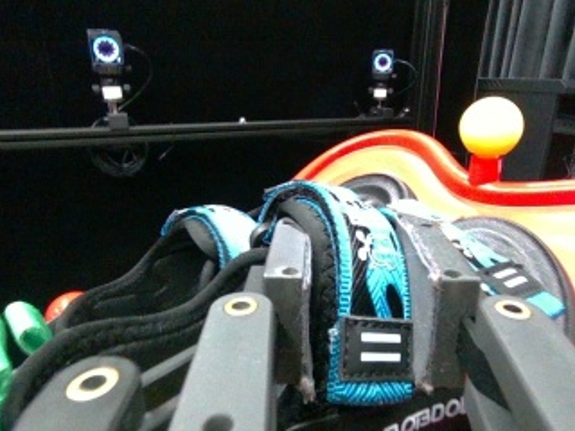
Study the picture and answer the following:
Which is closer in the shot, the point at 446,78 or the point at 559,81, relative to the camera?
the point at 559,81

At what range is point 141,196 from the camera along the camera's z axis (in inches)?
45.86

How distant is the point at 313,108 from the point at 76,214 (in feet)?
2.56

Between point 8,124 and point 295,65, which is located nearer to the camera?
point 8,124

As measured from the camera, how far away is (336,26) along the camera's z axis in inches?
48.98

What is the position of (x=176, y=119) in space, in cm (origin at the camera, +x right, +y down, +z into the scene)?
(-31.4, -27.5, 114.2)

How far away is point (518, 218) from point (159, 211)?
3.688 feet

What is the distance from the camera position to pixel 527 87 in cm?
133.4

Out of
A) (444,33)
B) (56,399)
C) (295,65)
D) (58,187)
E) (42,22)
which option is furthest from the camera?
(444,33)

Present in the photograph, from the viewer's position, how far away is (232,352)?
64mm

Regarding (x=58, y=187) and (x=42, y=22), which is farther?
(x=58, y=187)

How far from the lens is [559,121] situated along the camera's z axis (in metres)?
1.38

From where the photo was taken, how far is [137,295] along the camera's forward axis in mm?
183

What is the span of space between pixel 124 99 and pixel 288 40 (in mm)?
506

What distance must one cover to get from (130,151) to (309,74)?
598 millimetres

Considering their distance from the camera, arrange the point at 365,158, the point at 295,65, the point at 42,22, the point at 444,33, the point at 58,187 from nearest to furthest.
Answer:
the point at 365,158
the point at 42,22
the point at 58,187
the point at 295,65
the point at 444,33

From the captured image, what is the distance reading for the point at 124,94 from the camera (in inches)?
41.48

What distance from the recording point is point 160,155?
1.14m

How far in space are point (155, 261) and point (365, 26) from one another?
1.32 meters

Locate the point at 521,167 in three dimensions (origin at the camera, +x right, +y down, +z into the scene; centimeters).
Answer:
(87.9, -17.9, 139.8)

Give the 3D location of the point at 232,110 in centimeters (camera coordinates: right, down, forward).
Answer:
(-16.4, -31.9, 119.9)

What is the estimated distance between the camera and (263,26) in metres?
1.15

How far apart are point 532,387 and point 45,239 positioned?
4.100ft
